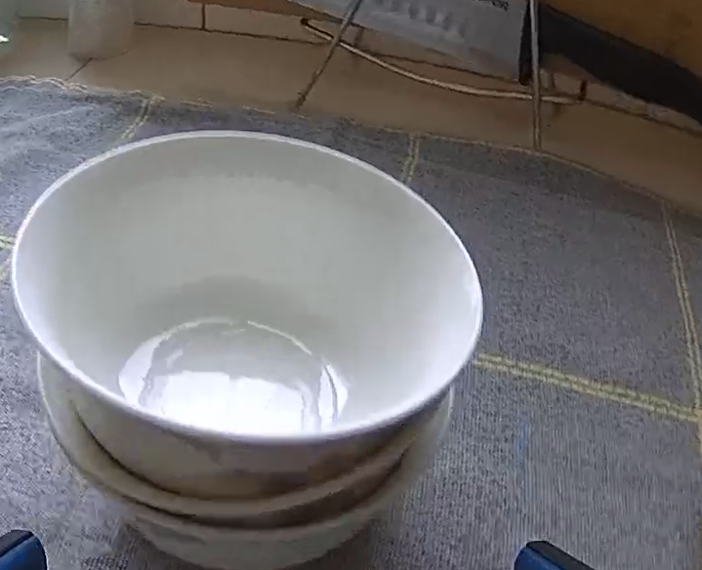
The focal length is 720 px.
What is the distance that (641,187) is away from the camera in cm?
41.0

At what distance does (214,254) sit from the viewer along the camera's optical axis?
0.644 ft

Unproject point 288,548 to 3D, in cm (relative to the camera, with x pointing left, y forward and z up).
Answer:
(1.5, 16.8, -6.3)

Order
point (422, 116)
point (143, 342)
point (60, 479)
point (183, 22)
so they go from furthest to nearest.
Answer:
point (183, 22) > point (422, 116) > point (60, 479) > point (143, 342)

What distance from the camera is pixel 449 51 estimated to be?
396mm

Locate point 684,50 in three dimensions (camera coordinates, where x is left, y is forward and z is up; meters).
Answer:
(-0.192, 0.373, 0.139)

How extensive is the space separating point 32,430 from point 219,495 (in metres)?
0.118

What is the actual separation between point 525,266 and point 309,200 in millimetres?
166

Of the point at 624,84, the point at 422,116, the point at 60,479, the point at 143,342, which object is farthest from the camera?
the point at 422,116

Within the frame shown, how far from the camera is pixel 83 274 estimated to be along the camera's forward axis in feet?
0.552

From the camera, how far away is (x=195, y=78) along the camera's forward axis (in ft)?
1.484

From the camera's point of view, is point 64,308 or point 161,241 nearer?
point 64,308

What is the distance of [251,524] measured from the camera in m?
0.154

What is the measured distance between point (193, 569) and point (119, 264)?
94 mm

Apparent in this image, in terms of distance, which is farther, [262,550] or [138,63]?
[138,63]

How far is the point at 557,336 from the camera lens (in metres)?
0.301

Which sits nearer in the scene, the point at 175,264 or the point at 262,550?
the point at 262,550

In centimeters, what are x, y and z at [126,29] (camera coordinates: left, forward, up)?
(15.3, 47.5, 18.4)

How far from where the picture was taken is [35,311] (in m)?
0.143

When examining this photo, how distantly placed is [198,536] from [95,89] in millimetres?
343

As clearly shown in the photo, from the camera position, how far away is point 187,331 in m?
0.190

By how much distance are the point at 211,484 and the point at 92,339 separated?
0.048m

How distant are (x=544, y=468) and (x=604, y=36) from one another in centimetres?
24.2
